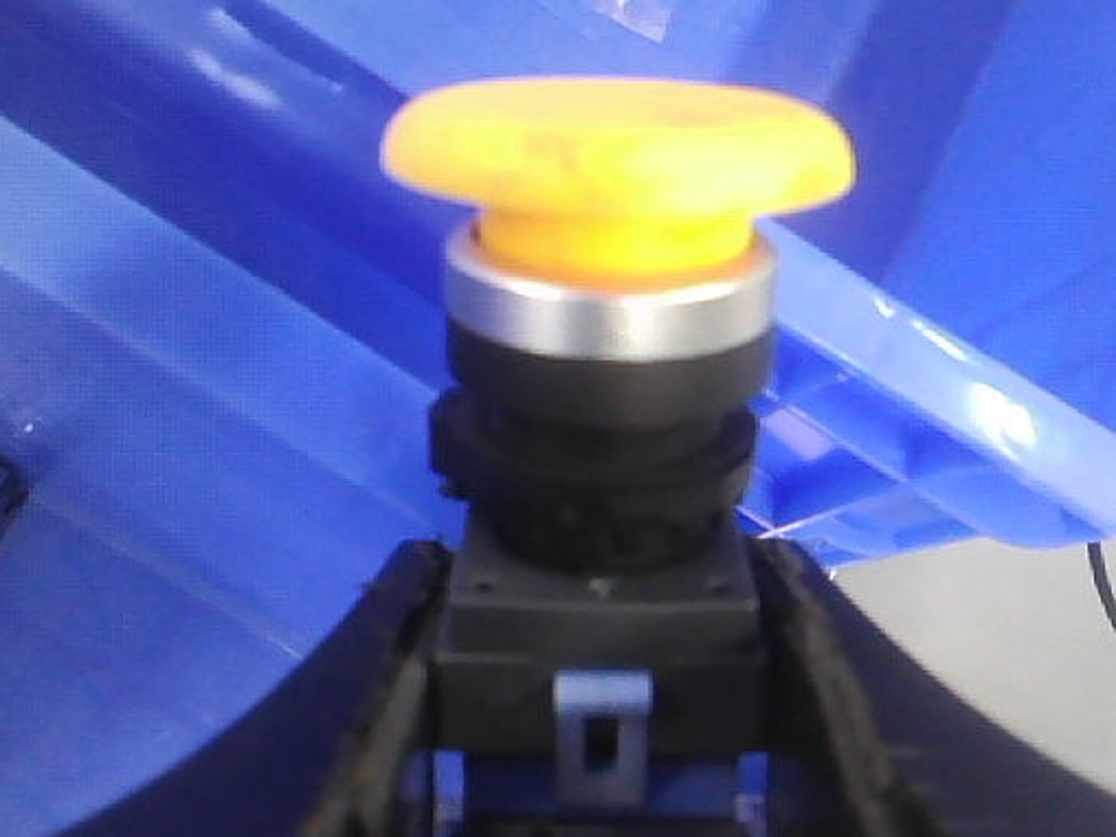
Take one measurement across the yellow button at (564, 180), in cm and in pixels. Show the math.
Real size ≈ 4.2 cm
Edges: (391, 174), (847, 190)
Apparent size = √((847 − 391)² + (190 − 174)²) = 456 px
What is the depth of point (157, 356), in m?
0.121
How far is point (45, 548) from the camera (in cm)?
24.3
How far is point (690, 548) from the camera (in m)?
0.107
